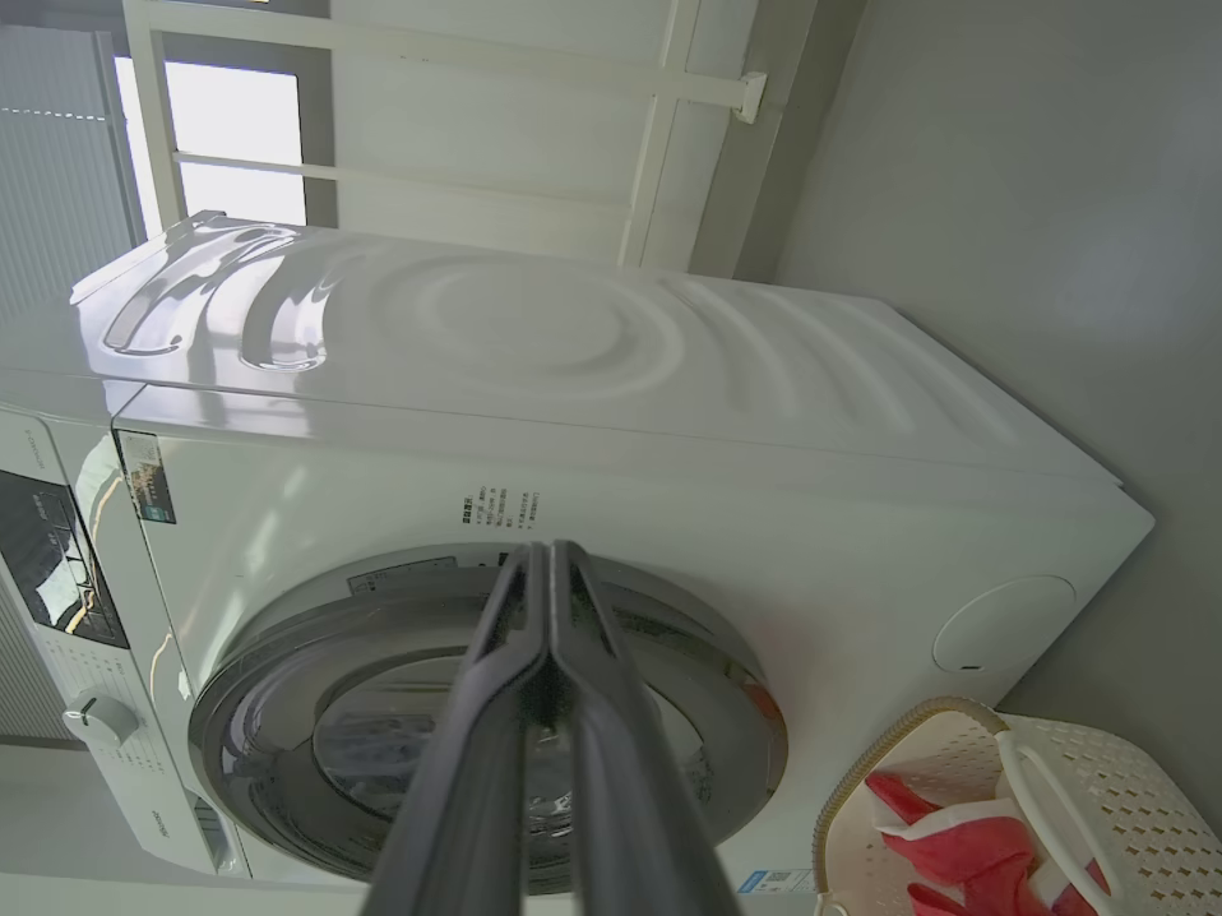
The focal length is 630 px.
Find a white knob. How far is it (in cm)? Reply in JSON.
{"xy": [101, 718], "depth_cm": 54.1}
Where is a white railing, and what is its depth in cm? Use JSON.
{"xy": [600, 72], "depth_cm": 110.2}
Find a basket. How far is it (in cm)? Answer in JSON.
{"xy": [1093, 789], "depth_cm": 38.9}
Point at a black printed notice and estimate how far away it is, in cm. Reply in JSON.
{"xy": [140, 450], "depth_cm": 38.9}
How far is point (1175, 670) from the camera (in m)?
0.442
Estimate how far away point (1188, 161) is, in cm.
45.2
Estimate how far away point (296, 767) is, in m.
0.523
